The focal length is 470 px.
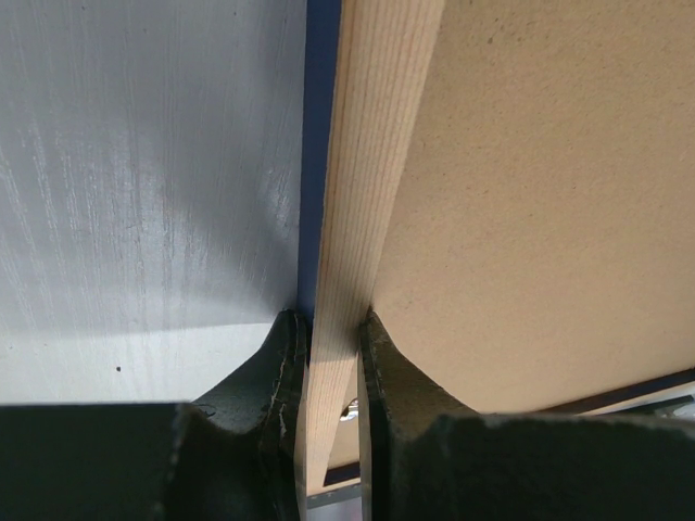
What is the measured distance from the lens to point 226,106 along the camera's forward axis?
3.32 inches

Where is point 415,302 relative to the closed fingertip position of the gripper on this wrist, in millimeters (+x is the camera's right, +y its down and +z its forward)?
(28, -6, 8)

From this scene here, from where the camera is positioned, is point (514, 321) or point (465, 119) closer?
point (465, 119)

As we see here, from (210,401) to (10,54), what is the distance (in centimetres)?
6.1

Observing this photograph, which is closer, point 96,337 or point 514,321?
point 96,337

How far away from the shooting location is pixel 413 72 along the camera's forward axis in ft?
0.274

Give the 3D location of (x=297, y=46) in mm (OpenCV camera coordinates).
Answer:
(-9, -37, 80)

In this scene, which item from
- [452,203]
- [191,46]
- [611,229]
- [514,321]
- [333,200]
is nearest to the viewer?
[191,46]

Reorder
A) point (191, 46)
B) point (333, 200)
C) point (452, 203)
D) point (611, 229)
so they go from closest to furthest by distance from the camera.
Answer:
point (191, 46)
point (333, 200)
point (452, 203)
point (611, 229)

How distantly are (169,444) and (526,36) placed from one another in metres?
0.095

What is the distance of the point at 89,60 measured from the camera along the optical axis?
7.1 centimetres

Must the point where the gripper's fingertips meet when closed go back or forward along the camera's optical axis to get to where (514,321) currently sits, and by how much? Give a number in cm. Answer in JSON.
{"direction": "forward", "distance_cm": 4.2}

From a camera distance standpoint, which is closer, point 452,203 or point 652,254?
point 452,203

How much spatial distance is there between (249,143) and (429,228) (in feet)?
0.190

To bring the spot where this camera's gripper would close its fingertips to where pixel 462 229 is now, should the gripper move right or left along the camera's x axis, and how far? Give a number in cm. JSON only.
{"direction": "right", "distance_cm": 3.8}

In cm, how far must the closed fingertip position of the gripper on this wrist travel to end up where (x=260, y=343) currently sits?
2.9

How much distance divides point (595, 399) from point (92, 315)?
31.4 cm

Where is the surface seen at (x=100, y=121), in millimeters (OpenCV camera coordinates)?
(-43, -24, 80)

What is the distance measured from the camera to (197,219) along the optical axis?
0.346 feet

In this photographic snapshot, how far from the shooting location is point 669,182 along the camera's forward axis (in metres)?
0.146

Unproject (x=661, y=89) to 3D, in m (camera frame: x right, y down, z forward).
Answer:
(0.076, -0.042, 0.114)

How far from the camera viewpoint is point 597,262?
0.564 feet

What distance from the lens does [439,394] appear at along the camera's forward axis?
3.20 inches

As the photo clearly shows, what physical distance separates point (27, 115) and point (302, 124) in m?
0.047

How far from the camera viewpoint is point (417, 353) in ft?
0.612

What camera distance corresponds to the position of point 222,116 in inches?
3.38
